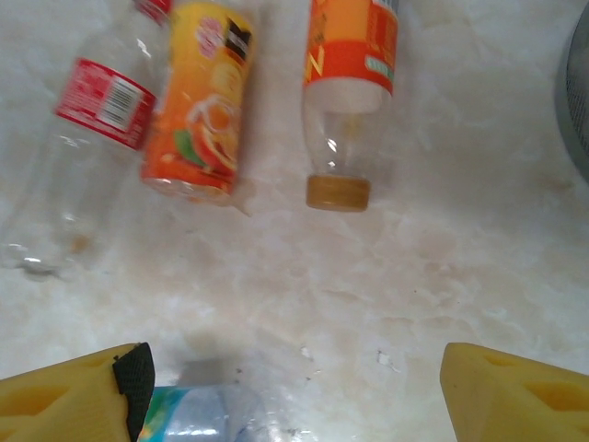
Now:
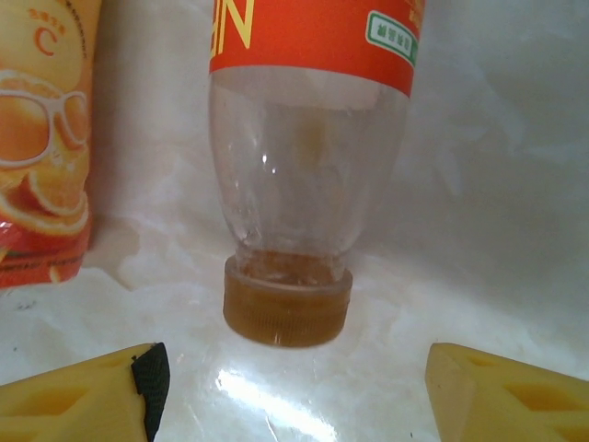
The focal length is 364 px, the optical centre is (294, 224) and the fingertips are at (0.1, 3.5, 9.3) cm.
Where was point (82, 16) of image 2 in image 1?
[243, 76]
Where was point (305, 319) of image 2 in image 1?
[346, 191]
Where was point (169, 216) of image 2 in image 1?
[273, 175]
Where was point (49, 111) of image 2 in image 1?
[229, 112]
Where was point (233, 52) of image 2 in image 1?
[314, 77]
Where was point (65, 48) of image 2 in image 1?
[237, 88]
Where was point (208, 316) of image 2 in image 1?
[294, 227]
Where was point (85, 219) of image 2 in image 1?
[236, 168]
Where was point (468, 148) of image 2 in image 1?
[433, 126]
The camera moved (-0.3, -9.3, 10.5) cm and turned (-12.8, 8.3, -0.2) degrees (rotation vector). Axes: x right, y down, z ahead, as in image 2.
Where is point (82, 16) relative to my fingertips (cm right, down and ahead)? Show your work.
Same point in image 1: (243, 76)
Lens distortion: small
With the camera's turn undone = (243, 76) rotated by (12.8, -8.3, 0.2) degrees = (178, -38)
Shift in x = 178 − 82 = 96 px
Pixels from centre = 178 − 294 = -116 px
Depth = (focal length × move right − pixels from centre × move ahead) ÷ shift = (364 × (-0.3) − (-116) × 10.5) ÷ 96 = (-109.2 − (-1218)) ÷ 96 = 1108.8 ÷ 96 = 11.5 cm
Right of the camera ≈ -6.8 cm
Down from the camera ≈ -6.7 cm
From the fingertips = (right, down, depth) − fingertips = (-6.8, -6.7, 11.5) − (0.1, 3.5, 9.3) = (-6.9, -10.2, 2.2) cm
Is that point where the fingertips would close? no
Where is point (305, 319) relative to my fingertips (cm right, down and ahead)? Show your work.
Same point in image 1: (346, 191)
Lens distortion: small
With the camera's turn undone = (346, 191) rotated by (12.8, -8.3, 0.2) degrees = (294, 107)
Shift in y = 107 − 319 = -212 px
Pixels from centre = 107 − 224 = -117 px
Depth = (focal length × move down − pixels from centre × move ahead) ÷ shift = (364 × (-9.3) − (-117) × 10.5) ÷ (-212) = (-3385.2 − (-1228.5)) ÷ (-212) = -2156.7 ÷ (-212) = 10.2 cm
Right of the camera = (x − centre x) × depth ÷ focal length = (305 − 294) × 10.2 ÷ 364 = 0.3 cm
Down from the camera = (y − centre y) × depth ÷ focal length = (319 − 224) × 10.2 ÷ 364 = 2.7 cm
From the fingertips = (right, down, depth) − fingertips = (0.3, 2.7, 10.2) − (0.1, 3.5, 9.3) = (0.2, -0.8, 0.9) cm
Is that point where the fingertips would close? maybe
